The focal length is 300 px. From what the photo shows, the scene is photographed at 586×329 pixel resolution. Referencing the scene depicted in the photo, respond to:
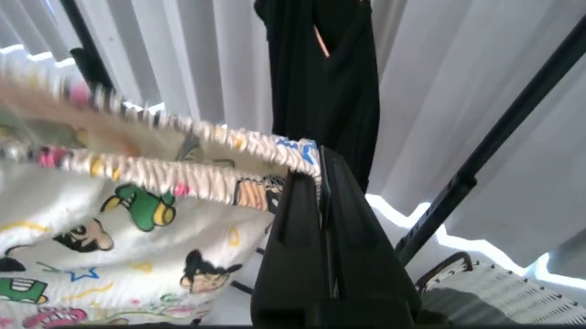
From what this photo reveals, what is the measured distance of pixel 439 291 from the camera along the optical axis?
2.611 feet
